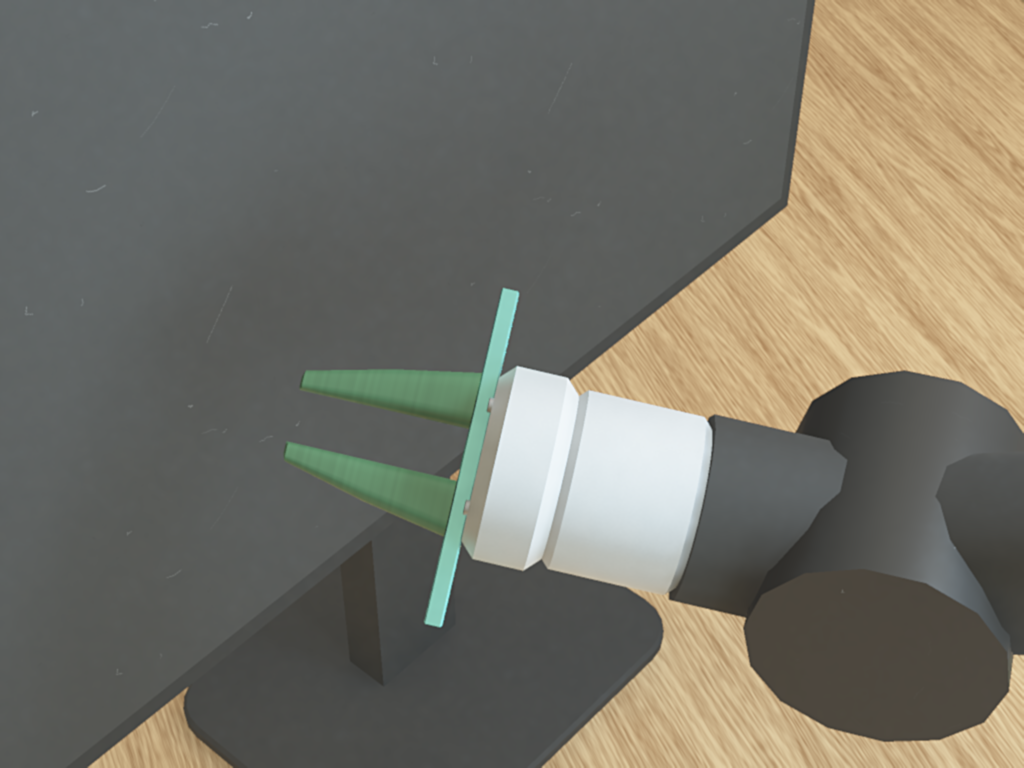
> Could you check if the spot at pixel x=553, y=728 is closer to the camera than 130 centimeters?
Yes
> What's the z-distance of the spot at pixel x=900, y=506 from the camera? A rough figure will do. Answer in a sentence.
It's 56 centimeters away.
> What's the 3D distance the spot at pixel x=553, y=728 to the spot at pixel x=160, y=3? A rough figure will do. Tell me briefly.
Estimated: 47 centimeters.
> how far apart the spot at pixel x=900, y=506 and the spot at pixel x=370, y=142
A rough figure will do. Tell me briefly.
~25 centimeters
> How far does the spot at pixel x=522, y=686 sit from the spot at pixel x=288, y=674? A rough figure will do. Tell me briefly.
Roughly 12 centimeters in a straight line.
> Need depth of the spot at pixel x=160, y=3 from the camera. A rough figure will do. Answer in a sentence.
The spot at pixel x=160, y=3 sits about 57 centimeters away.
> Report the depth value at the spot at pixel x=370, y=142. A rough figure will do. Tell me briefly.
Depth: 69 centimeters.
